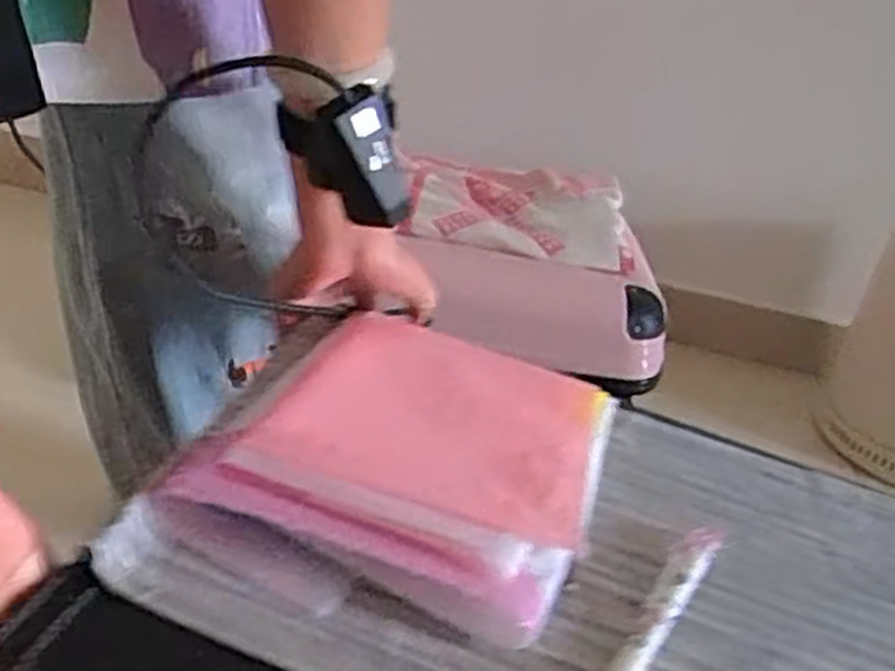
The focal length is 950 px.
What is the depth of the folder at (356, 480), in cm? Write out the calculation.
Endpoints: (239, 392), (582, 546)
Actual size ≈ 19.4 cm
Size in pixels = √((582 − 239)² + (546 − 392)²) = 376 px
Distance = focal length × actual size ÷ size in pixels = 950 × 19.4 ÷ 376 = 49.0 cm
